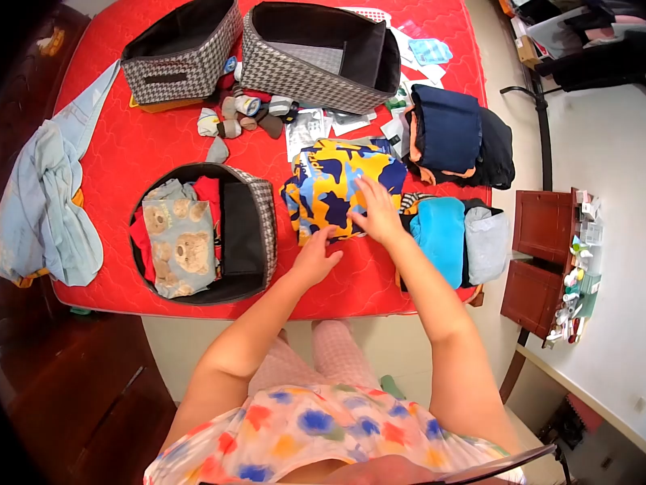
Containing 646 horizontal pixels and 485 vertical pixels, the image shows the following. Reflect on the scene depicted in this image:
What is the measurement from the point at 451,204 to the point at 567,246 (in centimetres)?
87.2

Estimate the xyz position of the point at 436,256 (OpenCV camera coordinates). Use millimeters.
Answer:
(332, 40, 675)

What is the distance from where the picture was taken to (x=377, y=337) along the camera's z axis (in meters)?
1.334

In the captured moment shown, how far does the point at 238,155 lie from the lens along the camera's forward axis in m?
0.717

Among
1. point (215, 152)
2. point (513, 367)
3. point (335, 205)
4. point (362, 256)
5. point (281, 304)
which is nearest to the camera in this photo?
point (281, 304)

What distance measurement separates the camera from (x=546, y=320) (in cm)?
89.5

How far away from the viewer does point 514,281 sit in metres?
1.219

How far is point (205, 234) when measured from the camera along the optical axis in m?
0.644

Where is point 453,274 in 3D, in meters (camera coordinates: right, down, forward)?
(0.411, 0.100, 0.701)

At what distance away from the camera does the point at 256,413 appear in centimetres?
25.9

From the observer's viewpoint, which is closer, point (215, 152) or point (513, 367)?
point (215, 152)

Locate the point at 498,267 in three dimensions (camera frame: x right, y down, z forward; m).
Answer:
(0.612, 0.083, 0.710)

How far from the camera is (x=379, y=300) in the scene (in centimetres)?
84.1

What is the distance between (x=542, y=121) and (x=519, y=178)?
55.3cm

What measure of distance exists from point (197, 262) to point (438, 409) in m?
0.659

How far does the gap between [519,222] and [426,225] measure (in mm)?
1044

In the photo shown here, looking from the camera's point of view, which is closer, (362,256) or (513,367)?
(362,256)

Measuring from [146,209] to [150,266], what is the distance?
0.171 meters

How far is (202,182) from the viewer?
63.0cm

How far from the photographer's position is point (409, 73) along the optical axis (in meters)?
0.707

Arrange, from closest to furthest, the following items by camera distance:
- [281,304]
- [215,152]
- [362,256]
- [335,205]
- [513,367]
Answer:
[281,304] < [335,205] < [215,152] < [362,256] < [513,367]

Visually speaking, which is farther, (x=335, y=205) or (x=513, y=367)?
(x=513, y=367)

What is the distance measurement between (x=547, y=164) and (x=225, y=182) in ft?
6.409
